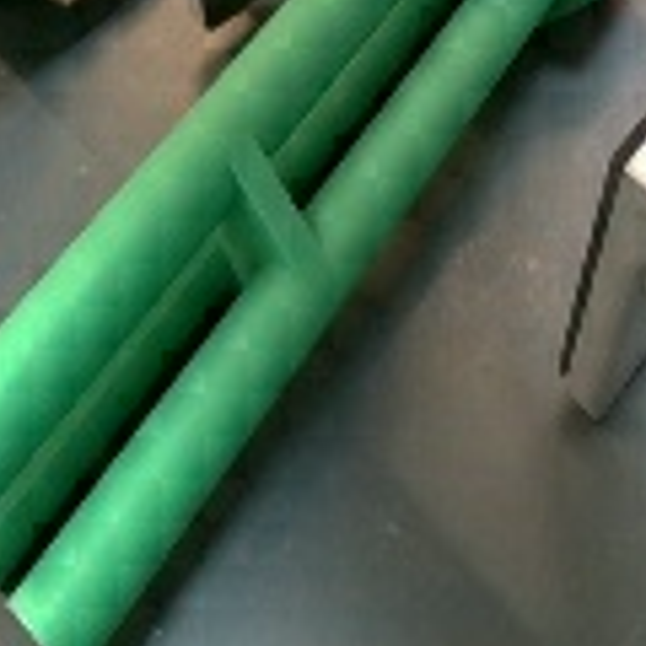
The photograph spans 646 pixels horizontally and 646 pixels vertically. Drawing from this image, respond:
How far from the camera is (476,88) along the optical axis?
142 millimetres

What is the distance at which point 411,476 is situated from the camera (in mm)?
127

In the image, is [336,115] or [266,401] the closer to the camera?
[266,401]

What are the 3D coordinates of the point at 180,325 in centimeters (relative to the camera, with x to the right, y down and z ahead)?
(-2.2, 0.0, 13.1)

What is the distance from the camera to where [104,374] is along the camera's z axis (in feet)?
0.407

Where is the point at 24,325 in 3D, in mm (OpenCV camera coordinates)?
(-37, 0, 106)

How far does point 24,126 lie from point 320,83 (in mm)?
70

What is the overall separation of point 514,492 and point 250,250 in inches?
1.88

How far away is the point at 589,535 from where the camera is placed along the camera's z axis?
12.1cm

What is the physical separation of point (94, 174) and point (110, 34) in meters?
0.030

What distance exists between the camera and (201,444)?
0.378 ft

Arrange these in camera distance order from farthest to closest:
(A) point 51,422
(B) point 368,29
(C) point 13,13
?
(C) point 13,13, (B) point 368,29, (A) point 51,422

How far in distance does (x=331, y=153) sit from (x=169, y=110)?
0.123 feet

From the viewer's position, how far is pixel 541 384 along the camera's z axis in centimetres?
13.2

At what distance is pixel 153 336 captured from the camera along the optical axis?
0.128m

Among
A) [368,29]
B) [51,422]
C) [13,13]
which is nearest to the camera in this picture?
[51,422]

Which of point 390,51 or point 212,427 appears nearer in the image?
point 212,427

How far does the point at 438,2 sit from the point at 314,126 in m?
0.035

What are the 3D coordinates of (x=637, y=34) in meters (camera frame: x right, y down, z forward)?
(0.064, -0.044, 0.166)

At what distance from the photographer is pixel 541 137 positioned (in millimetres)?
156

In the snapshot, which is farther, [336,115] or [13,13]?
[13,13]

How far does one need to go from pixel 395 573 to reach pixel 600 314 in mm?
40

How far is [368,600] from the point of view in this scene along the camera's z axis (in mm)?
119
